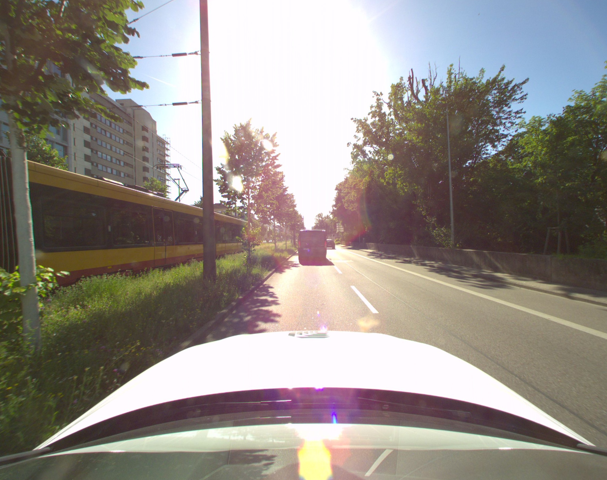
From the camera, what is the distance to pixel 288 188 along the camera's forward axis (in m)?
22.8

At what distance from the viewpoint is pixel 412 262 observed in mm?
15471

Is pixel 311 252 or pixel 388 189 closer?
pixel 311 252

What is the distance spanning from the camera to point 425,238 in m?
17.5

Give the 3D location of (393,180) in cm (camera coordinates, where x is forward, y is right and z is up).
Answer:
(2643, 969, 630)

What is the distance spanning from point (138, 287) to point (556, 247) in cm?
1665

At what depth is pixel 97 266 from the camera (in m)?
7.31

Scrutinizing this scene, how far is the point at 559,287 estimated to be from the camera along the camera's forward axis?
6727 mm

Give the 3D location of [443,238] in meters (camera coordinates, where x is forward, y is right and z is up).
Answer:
(15.28, 8.68, 0.07)

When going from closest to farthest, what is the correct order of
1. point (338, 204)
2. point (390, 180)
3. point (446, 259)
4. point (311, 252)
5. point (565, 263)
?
point (565, 263) < point (446, 259) < point (311, 252) < point (390, 180) < point (338, 204)

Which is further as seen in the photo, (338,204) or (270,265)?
(338,204)

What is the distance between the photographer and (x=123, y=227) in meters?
9.13

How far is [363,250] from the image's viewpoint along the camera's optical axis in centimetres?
2990

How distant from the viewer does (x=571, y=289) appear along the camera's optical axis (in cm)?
644

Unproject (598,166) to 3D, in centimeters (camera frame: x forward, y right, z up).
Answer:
(3282, 3953, 972)

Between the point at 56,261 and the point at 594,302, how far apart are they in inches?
497

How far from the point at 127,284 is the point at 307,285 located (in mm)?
4880

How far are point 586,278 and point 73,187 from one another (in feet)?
45.5

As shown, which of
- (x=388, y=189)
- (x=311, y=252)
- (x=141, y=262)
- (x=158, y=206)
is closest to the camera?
(x=141, y=262)

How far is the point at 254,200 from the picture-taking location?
1294 cm

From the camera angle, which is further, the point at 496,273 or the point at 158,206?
the point at 158,206

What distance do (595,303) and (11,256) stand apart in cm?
1256

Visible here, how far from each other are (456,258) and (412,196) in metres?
11.7
